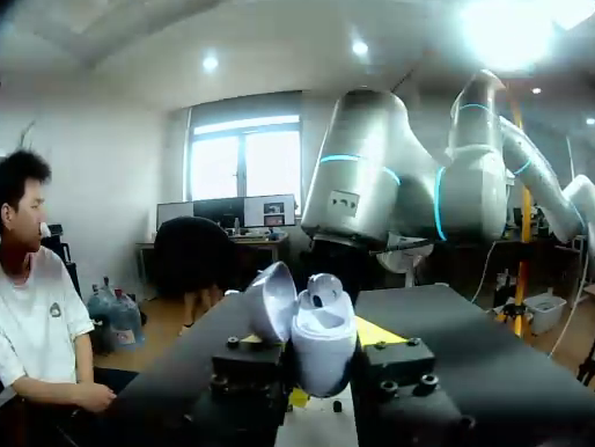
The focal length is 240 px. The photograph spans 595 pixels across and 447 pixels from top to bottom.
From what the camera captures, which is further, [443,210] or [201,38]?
[201,38]

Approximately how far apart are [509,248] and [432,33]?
2.030 m

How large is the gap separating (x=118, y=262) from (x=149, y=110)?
6.264ft

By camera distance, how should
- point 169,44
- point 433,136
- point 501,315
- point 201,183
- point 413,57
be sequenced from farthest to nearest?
point 201,183, point 433,136, point 413,57, point 169,44, point 501,315

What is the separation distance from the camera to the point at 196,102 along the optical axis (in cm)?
280.7

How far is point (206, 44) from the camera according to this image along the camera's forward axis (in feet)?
5.703

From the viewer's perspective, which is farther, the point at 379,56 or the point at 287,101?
the point at 287,101

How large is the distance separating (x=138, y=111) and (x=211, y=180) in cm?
139.2

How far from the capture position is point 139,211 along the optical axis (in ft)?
8.176

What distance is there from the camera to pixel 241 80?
2463mm

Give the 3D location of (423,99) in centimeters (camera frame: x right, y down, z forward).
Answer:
(159.6, -165.0, 257.4)

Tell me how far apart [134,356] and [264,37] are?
2.893 meters

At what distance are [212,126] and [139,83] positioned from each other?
1.244 metres

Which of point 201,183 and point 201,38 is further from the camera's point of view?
point 201,183

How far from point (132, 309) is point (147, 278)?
1215 millimetres

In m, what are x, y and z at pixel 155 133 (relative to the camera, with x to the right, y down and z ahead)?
(-1.916, -1.184, 2.696)

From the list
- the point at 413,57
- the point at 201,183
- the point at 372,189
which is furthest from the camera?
the point at 201,183

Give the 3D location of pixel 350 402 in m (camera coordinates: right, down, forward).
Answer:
(0.060, 0.225, 0.241)

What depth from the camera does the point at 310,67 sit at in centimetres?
229.7

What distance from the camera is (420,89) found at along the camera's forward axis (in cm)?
255.9

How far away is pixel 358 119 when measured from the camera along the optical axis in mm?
247

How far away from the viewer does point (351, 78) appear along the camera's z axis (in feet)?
8.149

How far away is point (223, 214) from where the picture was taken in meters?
2.646
